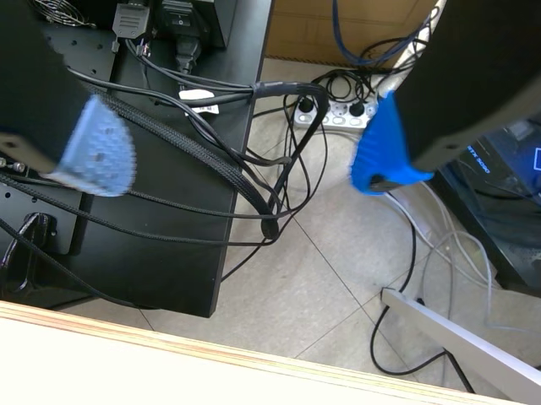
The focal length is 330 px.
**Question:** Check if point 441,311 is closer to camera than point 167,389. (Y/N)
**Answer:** N

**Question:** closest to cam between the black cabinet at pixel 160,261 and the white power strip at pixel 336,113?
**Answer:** black cabinet

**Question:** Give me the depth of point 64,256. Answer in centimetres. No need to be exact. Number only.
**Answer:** 36

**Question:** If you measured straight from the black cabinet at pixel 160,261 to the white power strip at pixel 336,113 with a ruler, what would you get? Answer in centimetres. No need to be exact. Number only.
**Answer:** 66

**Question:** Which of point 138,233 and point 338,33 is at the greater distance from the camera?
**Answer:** point 338,33

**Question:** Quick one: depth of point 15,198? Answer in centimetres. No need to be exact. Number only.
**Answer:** 36

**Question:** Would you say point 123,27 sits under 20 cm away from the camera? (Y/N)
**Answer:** N

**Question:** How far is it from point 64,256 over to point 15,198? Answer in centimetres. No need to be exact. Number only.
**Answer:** 8

